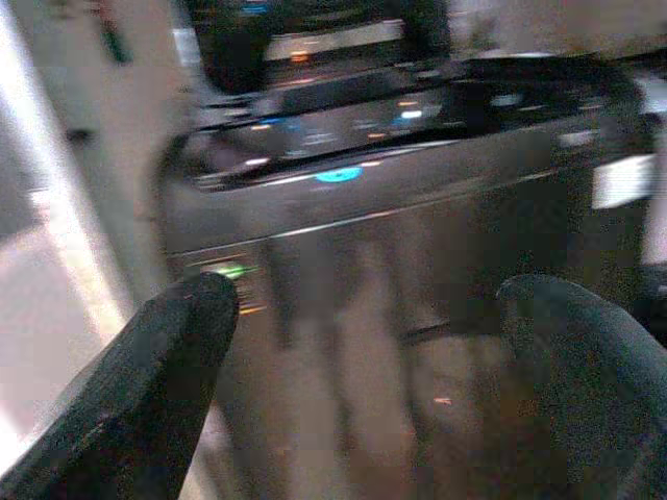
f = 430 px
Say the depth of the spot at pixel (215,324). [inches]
3.3 inches

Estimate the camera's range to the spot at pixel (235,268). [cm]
36.6 centimeters

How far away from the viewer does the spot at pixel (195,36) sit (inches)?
22.5 inches

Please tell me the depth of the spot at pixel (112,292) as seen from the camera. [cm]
29.1 centimeters

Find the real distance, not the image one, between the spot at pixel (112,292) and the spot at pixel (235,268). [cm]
10.2 centimeters

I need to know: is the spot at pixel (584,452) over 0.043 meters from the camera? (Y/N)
Y

